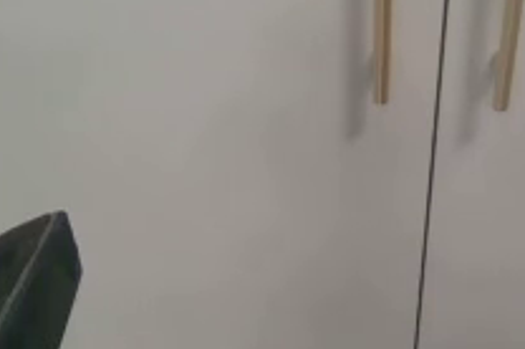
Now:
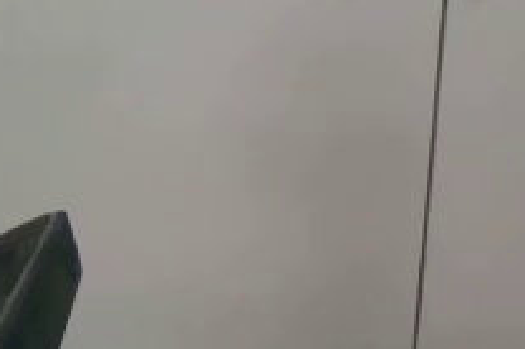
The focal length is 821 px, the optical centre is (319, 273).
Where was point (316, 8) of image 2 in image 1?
[319, 154]
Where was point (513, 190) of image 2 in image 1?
[496, 300]
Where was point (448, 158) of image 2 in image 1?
[437, 273]
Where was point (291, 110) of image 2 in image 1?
[297, 233]
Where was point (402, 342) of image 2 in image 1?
out of view
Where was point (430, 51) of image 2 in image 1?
[420, 189]
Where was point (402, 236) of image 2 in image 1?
[397, 335]
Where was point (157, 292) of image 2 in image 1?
out of view
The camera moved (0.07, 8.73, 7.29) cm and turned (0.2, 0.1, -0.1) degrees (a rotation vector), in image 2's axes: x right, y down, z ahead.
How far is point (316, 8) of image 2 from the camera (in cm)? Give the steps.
In image 1: (319, 154)
Lens distortion: small
Without the rotation = (319, 154) rotated by (-0.2, -0.1, 0.1) degrees = (318, 157)
Shift in y = 157 - 8 = 149 px
Pixels from centre = 157 - 273 = -116 px
Depth = (focal length × move down - pixels from centre × move ahead) / shift = (821 × 8.73 - (-116) × 7.29) / 149 = (7167.33 - (-845.64)) / 149 = 8012.97 / 149 = 53.8 cm
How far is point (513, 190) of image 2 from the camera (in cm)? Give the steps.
In image 1: (496, 300)
Lens distortion: small
Without the rotation = (496, 300) rotated by (-0.2, -0.1, 0.1) degrees = (494, 303)
Shift in y = 303 - 190 = 113 px
Pixels from centre = 303 - 273 = 30 px
Depth = (focal length × move down - pixels from centre × move ahead) / shift = (821 × 8.73 - 30 × 7.29) / 113 = (7167.33 - 218.7) / 113 = 6948.63 / 113 = 61.5 cm
